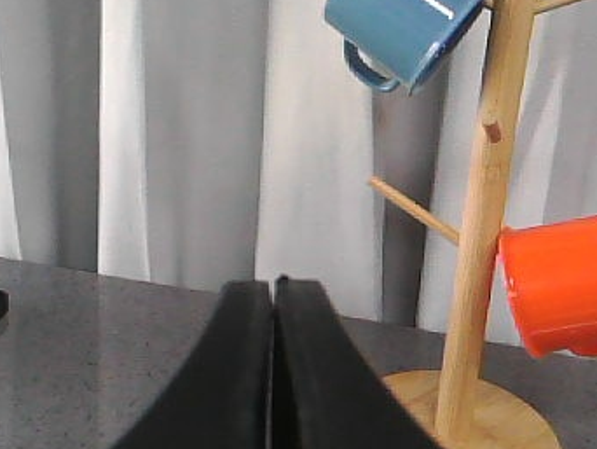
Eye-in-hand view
The spot at (278, 227) and the spot at (521, 257) differ in depth, and the closer of them is the spot at (521, 257).
Seen from the camera, the spot at (400, 217) lies at a depth of 68.0 centimeters.
Relative to the spot at (16, 444), the spot at (27, 325) is further back by 11.6 centimeters.
The straight-line distance between the spot at (330, 248) and the spot at (16, 444) is 26.9 centimeters.
Measured from the camera, the spot at (252, 0) is 63.3 centimeters away.
The camera is separated from the spot at (330, 248) by 67.9 centimeters.
